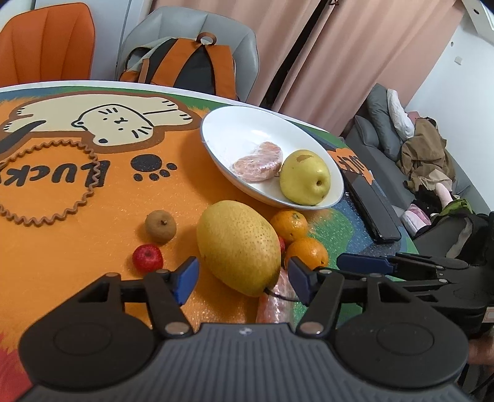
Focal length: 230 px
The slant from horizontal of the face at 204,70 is 35°.
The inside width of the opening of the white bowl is 19.7 cm.
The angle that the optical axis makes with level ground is 42°.
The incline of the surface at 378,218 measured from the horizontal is 2°.
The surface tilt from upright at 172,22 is 32°.
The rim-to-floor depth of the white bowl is 3.3 cm.
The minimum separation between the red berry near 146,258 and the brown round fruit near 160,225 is 1.2 cm.
